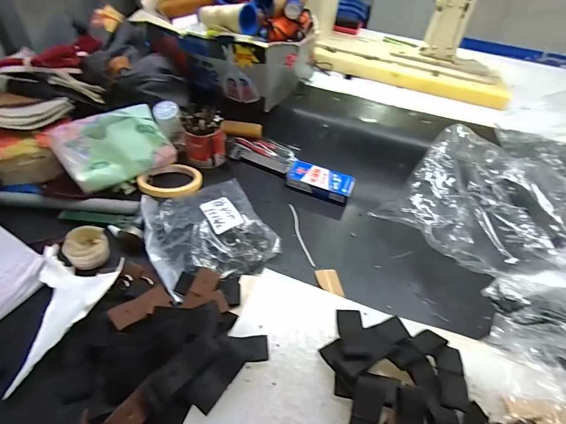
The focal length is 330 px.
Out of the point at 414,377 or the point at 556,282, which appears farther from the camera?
the point at 556,282

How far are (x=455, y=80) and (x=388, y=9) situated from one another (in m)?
1.403

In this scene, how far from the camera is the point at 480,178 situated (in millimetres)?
408

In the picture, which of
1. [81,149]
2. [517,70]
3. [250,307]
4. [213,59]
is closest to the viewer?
[250,307]

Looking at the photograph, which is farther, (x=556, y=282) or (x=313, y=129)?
(x=313, y=129)

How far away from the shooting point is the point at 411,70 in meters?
0.678

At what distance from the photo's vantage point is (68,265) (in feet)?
1.373

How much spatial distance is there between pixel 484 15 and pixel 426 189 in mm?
1783

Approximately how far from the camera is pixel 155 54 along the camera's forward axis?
0.556m

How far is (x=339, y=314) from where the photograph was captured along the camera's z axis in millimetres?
355

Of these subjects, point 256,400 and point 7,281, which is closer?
point 256,400

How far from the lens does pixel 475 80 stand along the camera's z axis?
0.665 meters

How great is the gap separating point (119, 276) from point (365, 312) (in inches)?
11.03

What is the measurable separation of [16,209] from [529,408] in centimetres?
67.0

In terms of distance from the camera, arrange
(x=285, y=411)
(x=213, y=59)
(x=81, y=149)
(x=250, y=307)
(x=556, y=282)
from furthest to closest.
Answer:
(x=213, y=59) > (x=81, y=149) > (x=556, y=282) > (x=250, y=307) > (x=285, y=411)

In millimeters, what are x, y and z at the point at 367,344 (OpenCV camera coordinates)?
(80, 126, 316)

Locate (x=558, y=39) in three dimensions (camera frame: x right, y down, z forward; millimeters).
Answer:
(1386, -872, 1679)

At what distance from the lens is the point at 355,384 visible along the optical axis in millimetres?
287

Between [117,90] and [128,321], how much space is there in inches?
15.74

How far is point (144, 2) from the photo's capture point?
54.8 cm

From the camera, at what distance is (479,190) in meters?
0.396

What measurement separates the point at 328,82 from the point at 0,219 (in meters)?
0.594

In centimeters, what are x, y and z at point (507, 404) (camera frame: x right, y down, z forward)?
(20.5, 17.6, 30.5)
